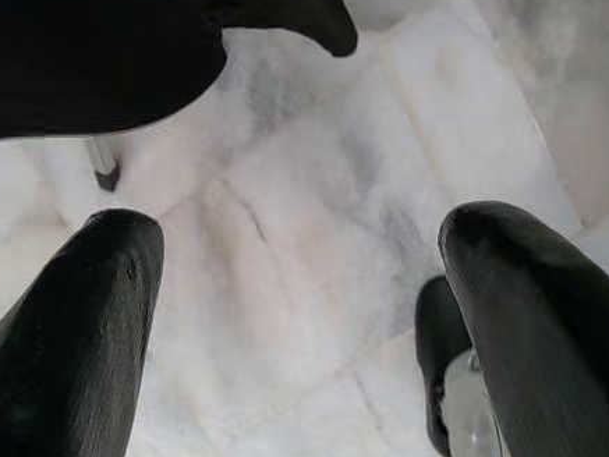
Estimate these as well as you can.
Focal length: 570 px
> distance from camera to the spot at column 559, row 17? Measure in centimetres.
The spot at column 559, row 17 sits about 63.2 centimetres away.
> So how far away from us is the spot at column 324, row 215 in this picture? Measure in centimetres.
That's 65.8 centimetres.
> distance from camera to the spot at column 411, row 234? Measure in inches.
It's roughly 25.3 inches from the lens.
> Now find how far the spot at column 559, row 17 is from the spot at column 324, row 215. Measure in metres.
It comes to 0.340 metres.
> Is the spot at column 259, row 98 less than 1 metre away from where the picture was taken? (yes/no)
Yes.
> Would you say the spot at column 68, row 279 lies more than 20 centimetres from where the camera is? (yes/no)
No.
